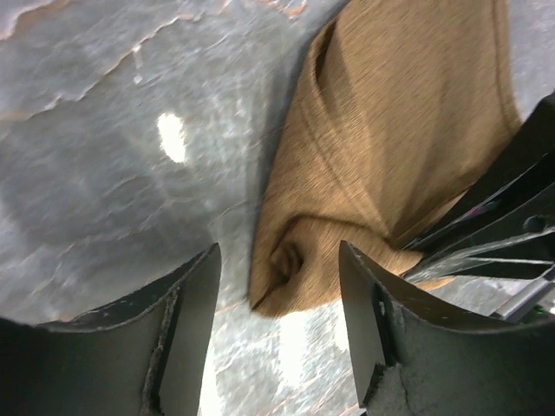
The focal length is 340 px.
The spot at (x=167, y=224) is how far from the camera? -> 5.4 in
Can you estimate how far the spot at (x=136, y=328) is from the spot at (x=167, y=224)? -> 3.0 in
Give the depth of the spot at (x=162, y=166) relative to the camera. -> 5.1 in
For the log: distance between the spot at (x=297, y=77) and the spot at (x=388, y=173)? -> 3.6 in
